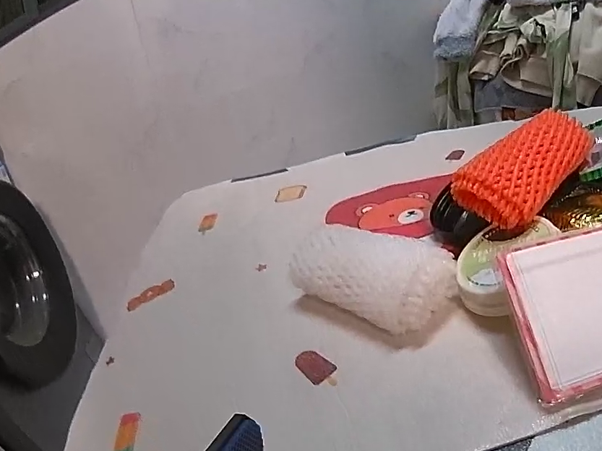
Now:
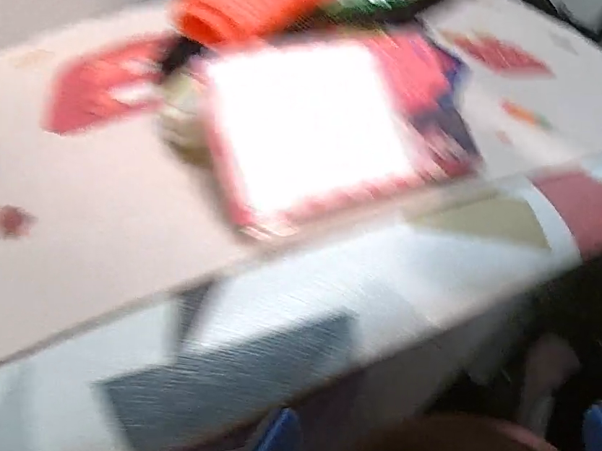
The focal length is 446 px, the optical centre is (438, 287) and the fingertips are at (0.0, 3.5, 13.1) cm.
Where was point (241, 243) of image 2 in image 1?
[542, 412]
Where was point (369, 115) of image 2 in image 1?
out of view
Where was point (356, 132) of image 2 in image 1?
out of view
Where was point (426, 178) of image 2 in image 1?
out of view
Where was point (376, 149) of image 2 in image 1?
out of view
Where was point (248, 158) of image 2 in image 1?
[549, 343]
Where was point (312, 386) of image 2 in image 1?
out of view
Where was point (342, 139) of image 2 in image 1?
out of view
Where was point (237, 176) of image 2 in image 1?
[539, 358]
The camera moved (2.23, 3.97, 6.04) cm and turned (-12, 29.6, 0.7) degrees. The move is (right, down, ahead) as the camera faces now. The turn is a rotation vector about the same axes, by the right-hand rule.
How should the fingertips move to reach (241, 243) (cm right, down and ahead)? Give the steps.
In image 1: (542, 412)
Lens distortion: too large to triangulate
Depth ≈ 20.1 cm
Right of the camera ≈ -9.6 cm
Down from the camera ≈ -2.1 cm
Offset = (right, down, depth) - fingertips = (-9.6, -2.1, 20.1) - (0.0, 3.5, 13.1) = (-9.6, -5.6, 7.0) cm
Would the fingertips close on that exact spot? no
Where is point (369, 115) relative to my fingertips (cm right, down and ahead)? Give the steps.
In image 1: out of view, so can't triangulate
Depth ≈ 23.5 cm
Right of the camera ≈ -3.8 cm
Down from the camera ≈ -9.7 cm
Offset = (right, down, depth) - fingertips = (-3.8, -9.7, 23.5) - (0.0, 3.5, 13.1) = (-3.8, -13.2, 10.4) cm
Would the fingertips close on that exact spot? no
